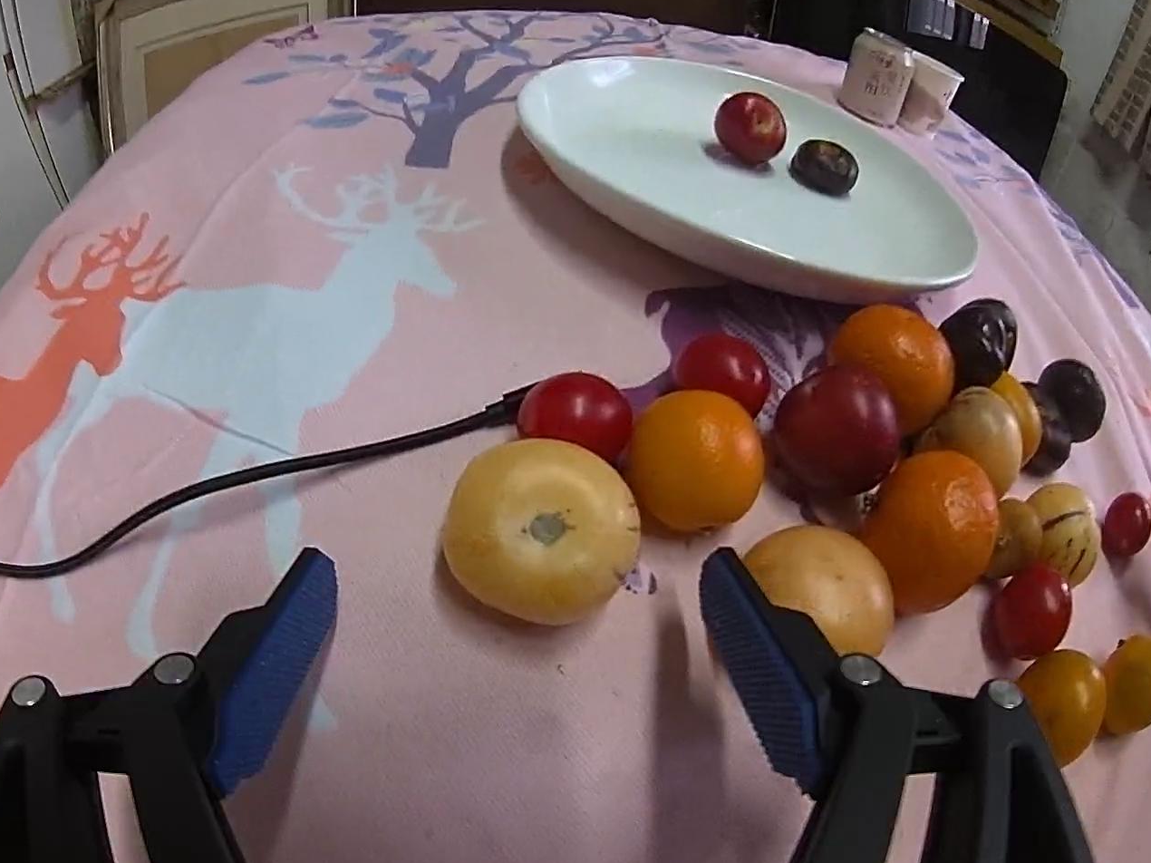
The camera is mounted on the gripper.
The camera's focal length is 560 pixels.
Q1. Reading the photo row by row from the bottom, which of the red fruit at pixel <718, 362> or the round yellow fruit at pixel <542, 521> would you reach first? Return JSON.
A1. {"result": "the round yellow fruit"}

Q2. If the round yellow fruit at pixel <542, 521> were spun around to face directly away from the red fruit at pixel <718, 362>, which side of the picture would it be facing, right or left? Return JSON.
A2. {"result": "left"}

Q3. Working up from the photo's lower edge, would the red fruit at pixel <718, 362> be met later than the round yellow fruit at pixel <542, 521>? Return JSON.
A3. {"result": "yes"}

